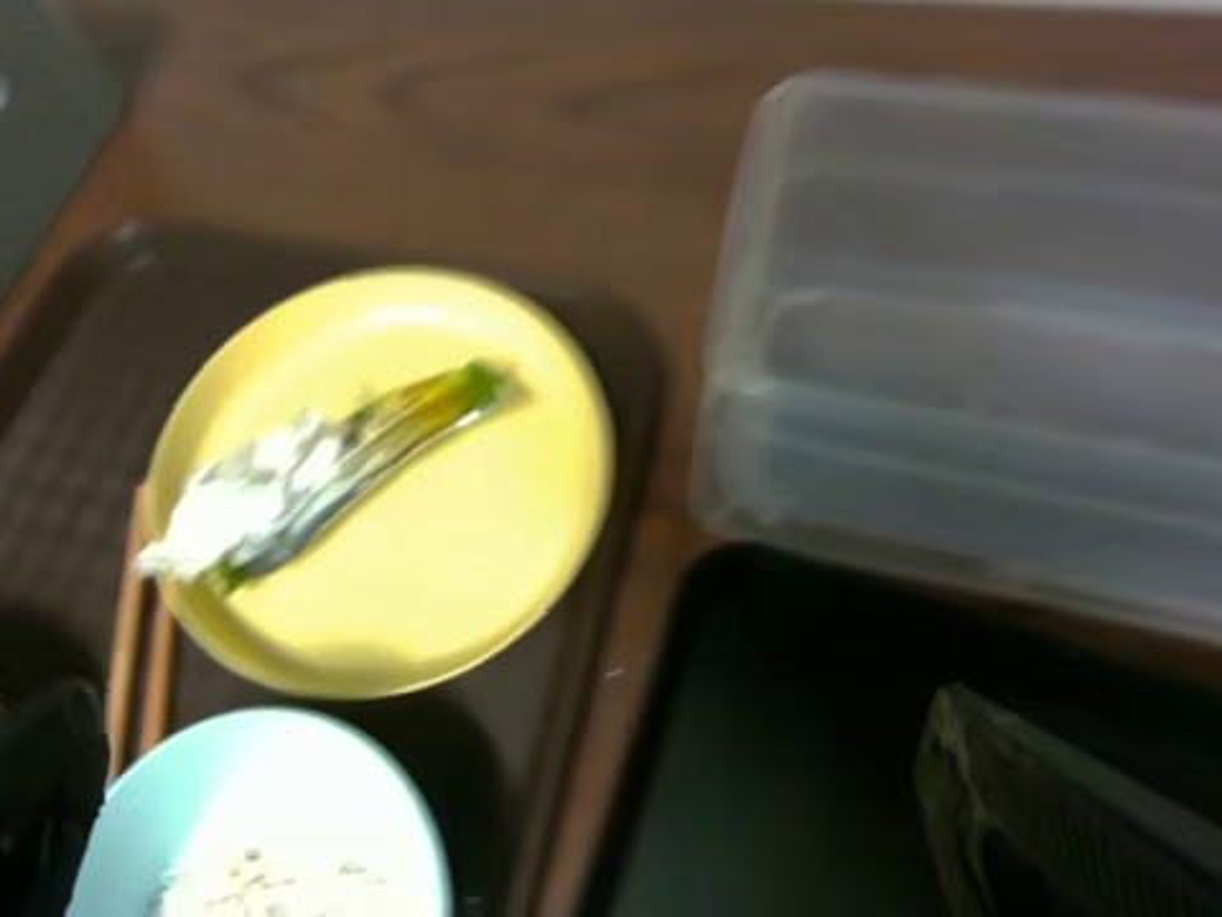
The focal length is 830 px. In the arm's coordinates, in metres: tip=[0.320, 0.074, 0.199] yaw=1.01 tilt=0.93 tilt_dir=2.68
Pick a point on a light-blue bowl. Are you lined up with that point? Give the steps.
Light-blue bowl: at (268, 816)
Spot straight below the gripper: (589, 852)
Error right in the image ≈ -0.108 m
Error up in the image ≈ 0.011 m
Image right, in the arm's axes = (cos(yaw), sin(yaw)) = (cos(1.01), sin(1.01)) = (0.532, 0.847)
Image up, in the arm's axes = (-sin(yaw), cos(yaw)) = (-0.847, 0.532)
Move = error right · image right + error up · image up = -0.108 · (0.532, 0.847) + 0.011 · (-0.847, 0.532) = (-0.067, -0.086) m
Target = tip + move = (0.320, 0.074) + (-0.067, -0.086) = (0.253, -0.012) m
Length of the move = √((-0.067)² + (-0.086)²) = 0.109 m
Lined up (within 0.02 m)? 0.109 ≥ 0.02, so no
